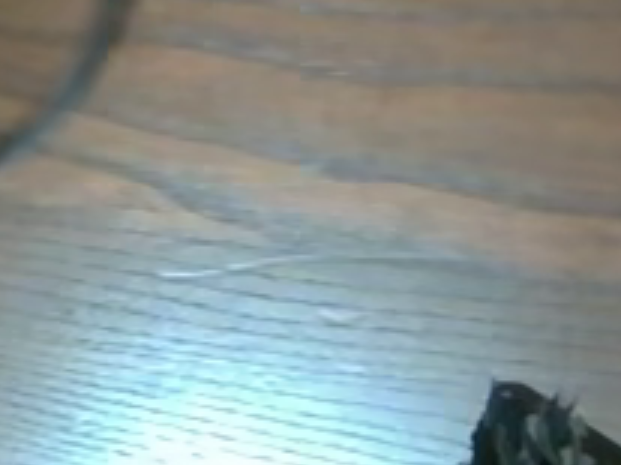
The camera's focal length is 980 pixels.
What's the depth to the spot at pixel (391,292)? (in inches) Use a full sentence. The range from the camera to the spot at pixel (391,292) is 10.6 in.
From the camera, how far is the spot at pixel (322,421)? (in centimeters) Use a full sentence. Relative to the camera, the spot at pixel (322,421) sits at a depth of 27.9 cm.
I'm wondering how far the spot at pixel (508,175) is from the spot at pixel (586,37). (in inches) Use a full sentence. The real-world distance between the spot at pixel (586,37) and the spot at pixel (508,175) is approximately 1.5 in.
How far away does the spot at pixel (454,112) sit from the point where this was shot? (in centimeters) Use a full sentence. The spot at pixel (454,112) has a depth from the camera of 25.9 cm.
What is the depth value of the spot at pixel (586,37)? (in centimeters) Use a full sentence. Measured from the camera, the spot at pixel (586,37) is 25.1 cm away.
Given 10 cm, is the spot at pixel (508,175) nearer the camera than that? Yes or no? no
